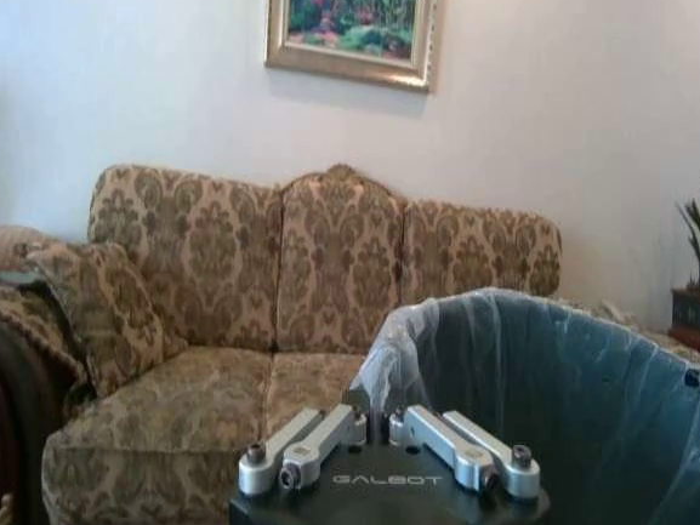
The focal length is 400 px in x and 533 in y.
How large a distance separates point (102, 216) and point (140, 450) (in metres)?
0.858

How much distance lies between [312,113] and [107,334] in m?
1.190

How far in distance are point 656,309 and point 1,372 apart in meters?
3.003

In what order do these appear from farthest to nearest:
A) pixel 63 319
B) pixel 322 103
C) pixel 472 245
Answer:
pixel 322 103 → pixel 472 245 → pixel 63 319

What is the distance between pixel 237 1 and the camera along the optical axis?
1870 mm

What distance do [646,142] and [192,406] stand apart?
8.265 feet

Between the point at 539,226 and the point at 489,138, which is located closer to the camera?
the point at 539,226

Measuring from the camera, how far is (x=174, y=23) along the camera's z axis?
1.842 meters

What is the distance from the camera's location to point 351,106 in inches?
78.40

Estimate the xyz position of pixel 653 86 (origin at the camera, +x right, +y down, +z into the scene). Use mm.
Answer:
(1694, -737, 2184)

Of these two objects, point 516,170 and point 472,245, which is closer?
point 472,245

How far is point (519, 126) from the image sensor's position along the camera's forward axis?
2.110 meters

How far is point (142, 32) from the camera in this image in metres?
1.827

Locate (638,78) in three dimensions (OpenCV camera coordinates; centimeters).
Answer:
(160.0, -76.6, 216.8)

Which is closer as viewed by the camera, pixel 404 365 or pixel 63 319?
pixel 404 365

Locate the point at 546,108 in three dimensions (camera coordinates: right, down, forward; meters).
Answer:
(1.059, -0.624, 2.120)

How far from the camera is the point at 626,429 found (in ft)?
0.785

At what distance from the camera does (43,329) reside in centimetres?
108.4

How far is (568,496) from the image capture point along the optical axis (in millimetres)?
256

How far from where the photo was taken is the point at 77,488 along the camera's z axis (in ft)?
3.270

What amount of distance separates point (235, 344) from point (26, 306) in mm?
693

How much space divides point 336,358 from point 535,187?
4.394ft

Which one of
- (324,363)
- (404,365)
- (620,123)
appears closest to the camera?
(404,365)
